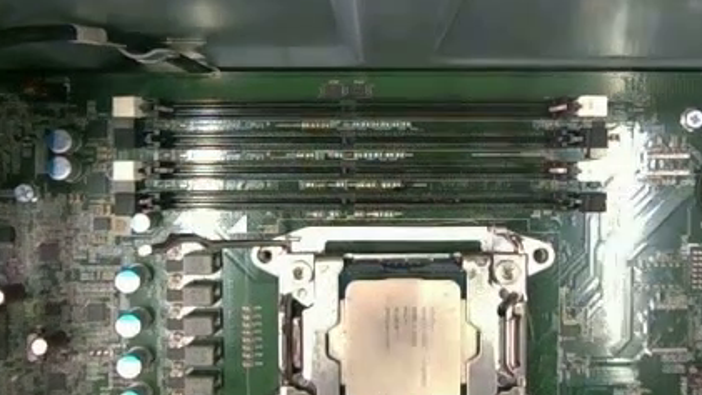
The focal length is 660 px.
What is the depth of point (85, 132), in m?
0.23
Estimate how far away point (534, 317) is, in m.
0.23
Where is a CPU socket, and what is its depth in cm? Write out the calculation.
Position in the image: (397, 314)
Edges: (280, 336), (526, 336)
Span in pixels = 526 - 280 = 246 px
Real span: about 8.3 cm
Depth = focal length * real span / span in pixels = 660 * 8.3 / 246 = 22.3 cm
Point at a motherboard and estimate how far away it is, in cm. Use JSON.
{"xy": [189, 274], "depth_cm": 22.3}
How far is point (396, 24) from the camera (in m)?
0.17
